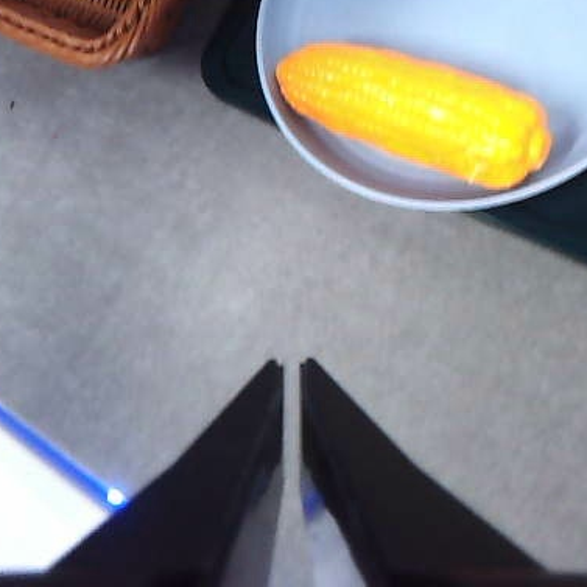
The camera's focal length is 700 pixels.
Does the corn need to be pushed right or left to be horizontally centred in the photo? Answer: Left
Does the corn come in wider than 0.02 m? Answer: Yep
